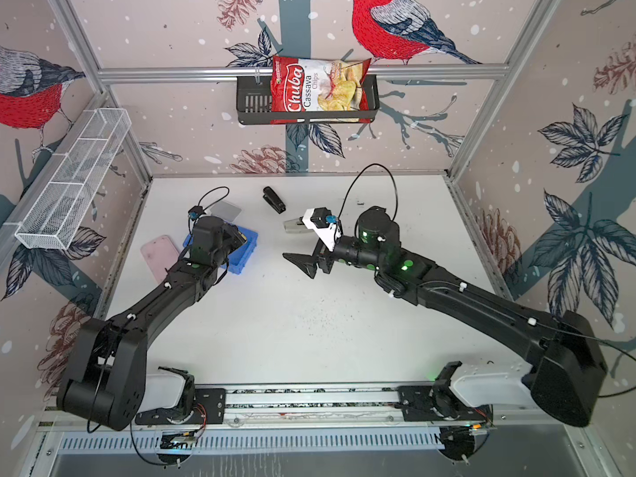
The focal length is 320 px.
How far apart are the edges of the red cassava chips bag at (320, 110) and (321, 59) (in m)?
0.134
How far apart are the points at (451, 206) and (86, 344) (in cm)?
113.3
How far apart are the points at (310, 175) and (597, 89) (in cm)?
82.3
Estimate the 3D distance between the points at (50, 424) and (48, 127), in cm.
68.9
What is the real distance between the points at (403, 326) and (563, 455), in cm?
40.2
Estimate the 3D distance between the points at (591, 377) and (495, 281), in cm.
58.8
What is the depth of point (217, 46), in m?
0.913
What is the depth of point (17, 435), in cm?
67.7
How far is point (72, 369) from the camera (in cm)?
43.0
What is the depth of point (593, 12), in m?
0.692
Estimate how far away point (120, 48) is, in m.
0.902
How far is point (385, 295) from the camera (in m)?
0.921
